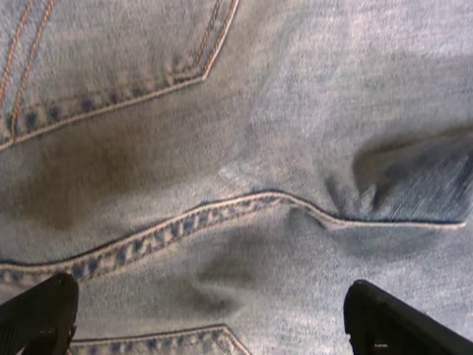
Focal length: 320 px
Prompt: Which way, and how far, should the hand shift sideways to be centered on the denim?
Response: right: 0.5 cm

Prompt: quick check: the stitched back pocket near 19,65 left or right of the tool tip
Response: left

Prompt: How far forward along the tool axis does the stitched back pocket near 19,65 sit relative to the gripper's fingertips?
Response: 7.1 cm

Prompt: Operator here: in the gripper camera, should I jog up or down to aim at the stitched back pocket near 19,65?
Response: up

Prompt: How far should the end effector advance along its axis to be level with the denim?
Response: 7.2 cm

